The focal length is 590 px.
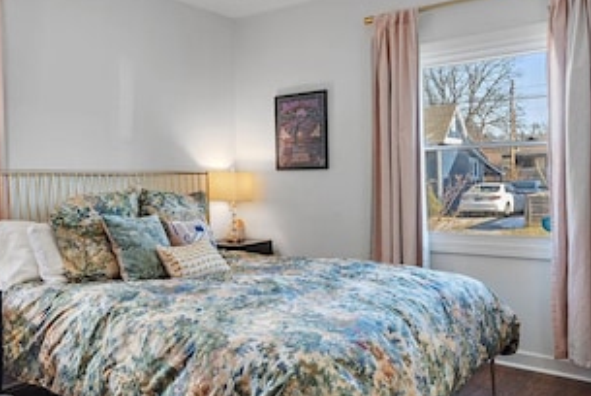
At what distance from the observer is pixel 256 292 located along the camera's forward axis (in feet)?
8.87

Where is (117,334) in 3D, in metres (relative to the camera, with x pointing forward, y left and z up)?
(2.29, 0.72, -0.55)

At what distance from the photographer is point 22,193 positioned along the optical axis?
3.34 metres

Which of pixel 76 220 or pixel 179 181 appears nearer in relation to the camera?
pixel 76 220

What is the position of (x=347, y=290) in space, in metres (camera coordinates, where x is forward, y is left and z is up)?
(2.72, -0.21, -0.40)

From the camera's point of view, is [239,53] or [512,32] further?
[239,53]

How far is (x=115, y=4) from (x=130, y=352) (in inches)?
110

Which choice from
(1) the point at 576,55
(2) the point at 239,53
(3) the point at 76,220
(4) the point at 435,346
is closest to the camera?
(4) the point at 435,346

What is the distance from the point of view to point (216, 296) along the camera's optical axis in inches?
103

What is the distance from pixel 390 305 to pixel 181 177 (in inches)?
101

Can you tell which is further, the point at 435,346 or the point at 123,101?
the point at 123,101

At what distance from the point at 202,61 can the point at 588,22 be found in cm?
266

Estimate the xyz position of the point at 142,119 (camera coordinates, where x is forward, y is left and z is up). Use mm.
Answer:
(4298, 1157, 590)

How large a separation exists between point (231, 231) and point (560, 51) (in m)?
2.64

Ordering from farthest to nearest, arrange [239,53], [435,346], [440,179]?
[239,53], [440,179], [435,346]

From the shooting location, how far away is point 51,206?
3525 millimetres

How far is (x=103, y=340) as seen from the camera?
232 cm

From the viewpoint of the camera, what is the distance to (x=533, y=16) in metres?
4.03

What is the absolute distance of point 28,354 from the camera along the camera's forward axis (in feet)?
8.58

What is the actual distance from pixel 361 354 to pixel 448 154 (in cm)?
269

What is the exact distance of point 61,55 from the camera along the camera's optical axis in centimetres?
363

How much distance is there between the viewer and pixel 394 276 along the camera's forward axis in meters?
3.05

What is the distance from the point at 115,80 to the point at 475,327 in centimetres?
276
